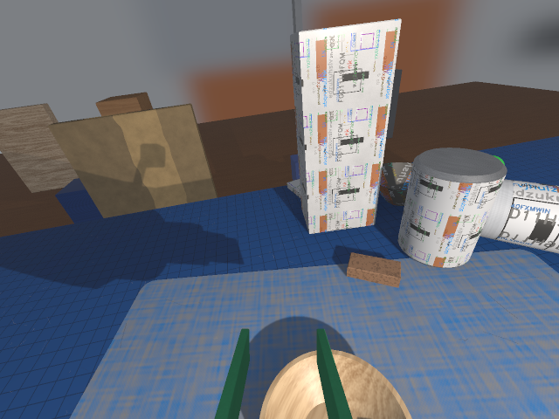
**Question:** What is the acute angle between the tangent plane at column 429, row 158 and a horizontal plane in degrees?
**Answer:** 0°

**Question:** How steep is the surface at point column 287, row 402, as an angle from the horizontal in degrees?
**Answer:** 45°

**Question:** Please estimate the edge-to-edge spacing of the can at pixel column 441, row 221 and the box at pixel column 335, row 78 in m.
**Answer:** 0.034 m

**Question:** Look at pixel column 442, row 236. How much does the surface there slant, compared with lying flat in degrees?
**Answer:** 90°

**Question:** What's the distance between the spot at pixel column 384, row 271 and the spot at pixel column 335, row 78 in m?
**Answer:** 0.196 m

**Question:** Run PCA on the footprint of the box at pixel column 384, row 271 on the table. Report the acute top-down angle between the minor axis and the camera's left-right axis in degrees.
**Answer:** 64°

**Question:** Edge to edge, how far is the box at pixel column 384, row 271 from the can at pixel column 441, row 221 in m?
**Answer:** 0.023 m

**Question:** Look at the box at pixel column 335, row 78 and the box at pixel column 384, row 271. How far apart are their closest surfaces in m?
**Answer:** 0.059 m

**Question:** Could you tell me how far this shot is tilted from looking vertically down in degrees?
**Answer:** 57°

